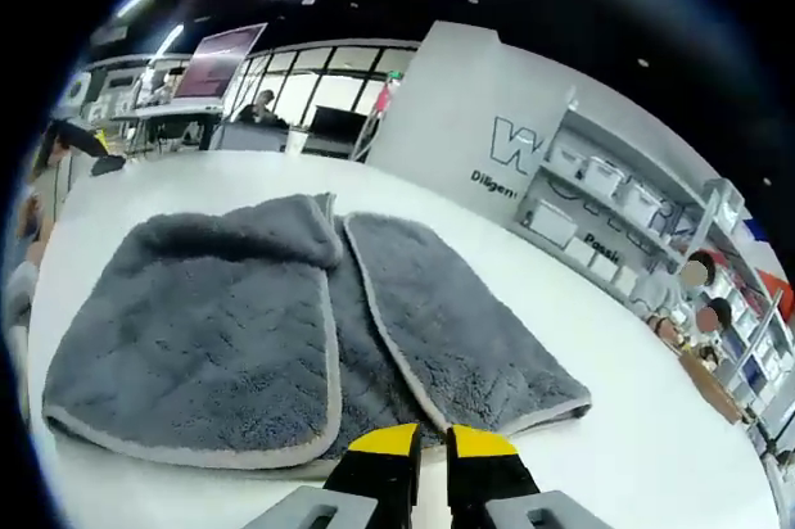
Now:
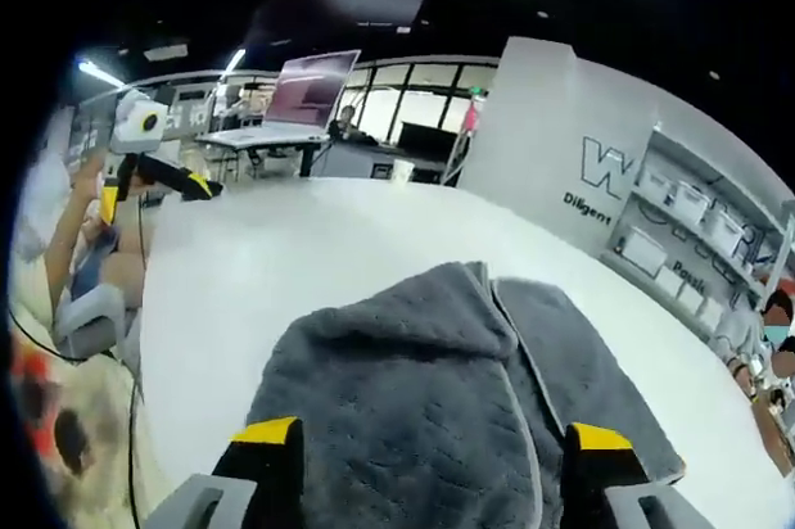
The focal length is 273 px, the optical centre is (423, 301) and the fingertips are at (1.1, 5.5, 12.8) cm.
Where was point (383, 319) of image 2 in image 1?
[201, 221]
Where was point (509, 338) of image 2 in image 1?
[332, 245]
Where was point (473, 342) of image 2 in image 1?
[283, 241]
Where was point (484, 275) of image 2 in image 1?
[329, 203]
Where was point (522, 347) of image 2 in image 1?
[357, 262]
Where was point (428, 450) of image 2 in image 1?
[205, 332]
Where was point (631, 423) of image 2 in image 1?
[496, 338]
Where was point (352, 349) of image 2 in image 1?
[171, 250]
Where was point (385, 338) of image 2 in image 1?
[201, 239]
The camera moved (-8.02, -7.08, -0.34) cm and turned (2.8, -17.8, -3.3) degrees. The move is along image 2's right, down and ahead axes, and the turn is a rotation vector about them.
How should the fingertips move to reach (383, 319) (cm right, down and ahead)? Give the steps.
Same point in image 1: (201, 221)
Lens distortion: too large to triangulate
Estimated depth ≈ 19.3 cm
Right of the camera = (x − centre x) × depth ÷ focal length = (383 − 423) × 19.3 ÷ 273 = -2.8 cm
Down from the camera = (y − centre y) × depth ÷ focal length = (319 − 301) × 19.3 ÷ 273 = 1.3 cm
From the fingertips = (right, down, depth) − fingertips = (-2.8, 1.3, 19.3) − (1.1, 5.5, 12.8) = (-3.9, -4.2, 6.5) cm
Would the fingertips close on that exact spot? no
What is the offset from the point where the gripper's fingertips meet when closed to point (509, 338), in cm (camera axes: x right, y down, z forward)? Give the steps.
Same point in image 1: (332, 245)
Lens distortion: too large to triangulate
Estimated depth ≈ 23.2 cm
Right of the camera ≈ 7.6 cm
Down from the camera ≈ 3.3 cm
From the fingertips = (right, down, depth) − fingertips = (7.6, 3.3, 23.2) − (1.1, 5.5, 12.8) = (6.5, -2.2, 10.4) cm
Would the fingertips close on that exact spot? no
